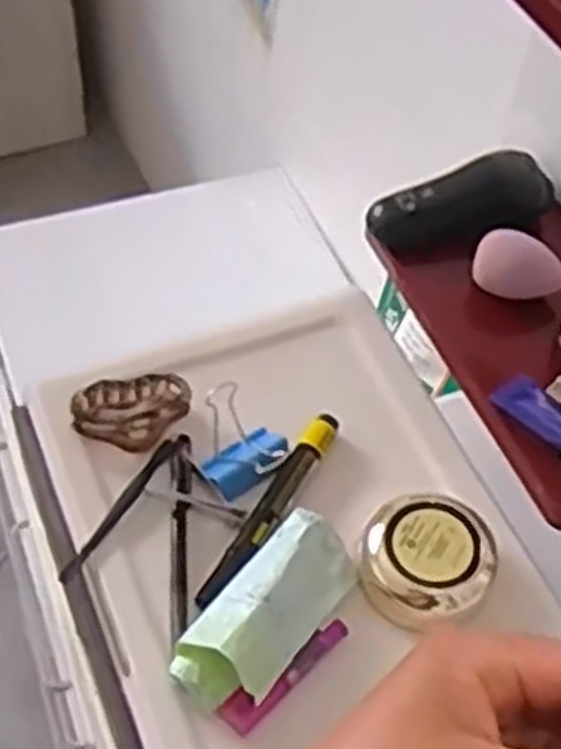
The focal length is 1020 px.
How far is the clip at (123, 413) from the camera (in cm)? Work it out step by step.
Edge pixels: (70, 409), (190, 409)
True size ~ 7.1 cm
Apparent size = 190 - 70 = 120 px
Distance = focal length * true size / apparent size = 1020 * 7.1 / 120 = 60.4 cm
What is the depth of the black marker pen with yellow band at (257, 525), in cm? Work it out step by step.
Edge pixels: (328, 414), (201, 610)
True size ~ 13.0 cm
Apparent size = sqrt((328 - 201)**2 + (610 - 414)**2) = 234 px
Distance = focal length * true size / apparent size = 1020 * 13.0 / 234 = 56.7 cm
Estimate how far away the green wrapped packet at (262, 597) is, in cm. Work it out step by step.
Edge pixels: (339, 536), (193, 698)
True size ~ 11.2 cm
Apparent size = sqrt((339 - 193)**2 + (698 - 536)**2) = 218 px
Distance = focal length * true size / apparent size = 1020 * 11.2 / 218 = 52.4 cm
